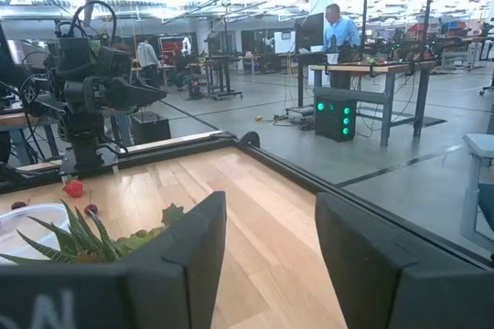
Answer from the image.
### Where is the plant at (85, 248) left-right relative to the gripper fingers, and how far? In meters, please. Answer in JSON. Count right as positive.
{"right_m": -0.139}

### What is the depth gap between the gripper fingertips and the plant at (85, 248), along the approach direction only? In meters, please. Answer in JSON.
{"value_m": 0.105}

